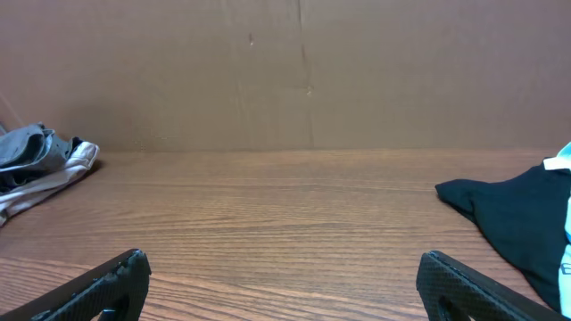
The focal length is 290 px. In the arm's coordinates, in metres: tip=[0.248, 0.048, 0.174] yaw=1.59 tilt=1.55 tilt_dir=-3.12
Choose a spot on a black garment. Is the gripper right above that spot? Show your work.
Black garment: pixel (516, 208)
Where the gripper would land: below the picture
Gap right in the picture ≈ 0.267 m
Gap up in the picture ≈ 0.222 m
Picture right, in the arm's axes = (cos(yaw), sin(yaw)) = (cos(1.59), sin(1.59)) = (-0.019, 1.000)
Picture up, in the arm's axes = (-sin(yaw), cos(yaw)) = (-1.000, -0.019)
Move = gap right * picture right + gap up * picture up = 0.267 * (-0.019, 1.000) + 0.222 * (-1.000, -0.019) = (-0.227, 0.263) m
New position = tip + move = (0.248, 0.048) + (-0.227, 0.263) = (0.021, 0.311) m
Distance to move = sqrt((-0.227)^2 + 0.263^2) = 0.347 m
Lined up (within 0.02 m)? 0.347 >= 0.02, so no
